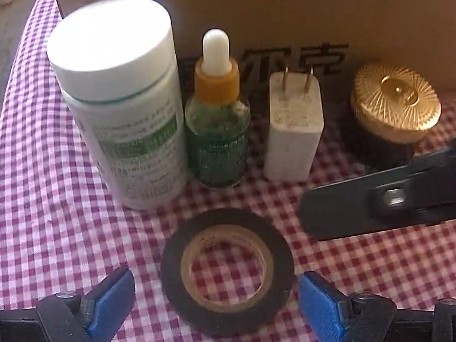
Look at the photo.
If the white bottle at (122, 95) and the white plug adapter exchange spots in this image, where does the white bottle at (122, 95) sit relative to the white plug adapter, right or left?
right

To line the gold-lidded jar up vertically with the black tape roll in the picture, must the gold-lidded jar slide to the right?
no

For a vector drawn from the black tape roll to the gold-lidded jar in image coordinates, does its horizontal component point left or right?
right

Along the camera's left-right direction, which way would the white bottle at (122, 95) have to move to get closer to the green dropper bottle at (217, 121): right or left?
right

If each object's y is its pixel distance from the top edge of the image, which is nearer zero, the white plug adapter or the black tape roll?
the white plug adapter

